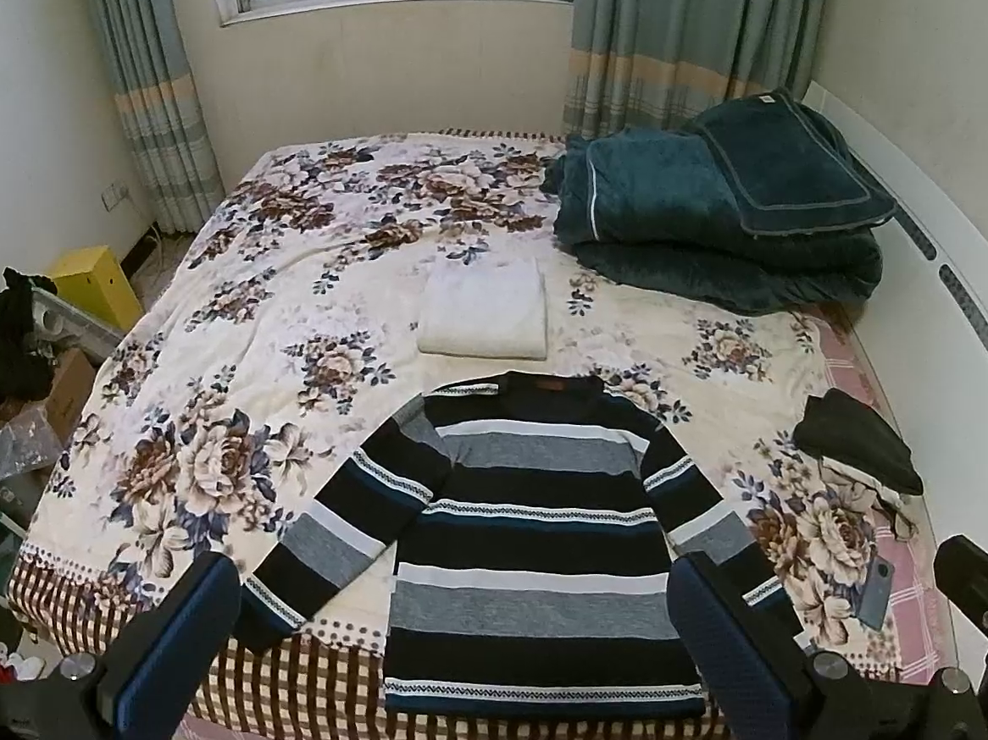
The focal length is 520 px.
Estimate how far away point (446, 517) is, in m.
0.749
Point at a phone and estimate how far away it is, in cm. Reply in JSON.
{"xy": [875, 594], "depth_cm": 62.6}
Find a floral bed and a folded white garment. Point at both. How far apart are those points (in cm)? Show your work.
Floral bed: at (244, 370), depth ≈ 94.7 cm
Folded white garment: at (485, 319), depth ≈ 97.2 cm
Offset in the image plane ≈ 47.7 cm
Depth offset = 97.2 - 94.7 = 2.5 cm
Straight-line distance = √(offset in the image plane² + depth offset²) = √(47.7² + 2.5²) = 47.8 cm
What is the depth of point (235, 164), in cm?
183.3
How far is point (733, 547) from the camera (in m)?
0.702
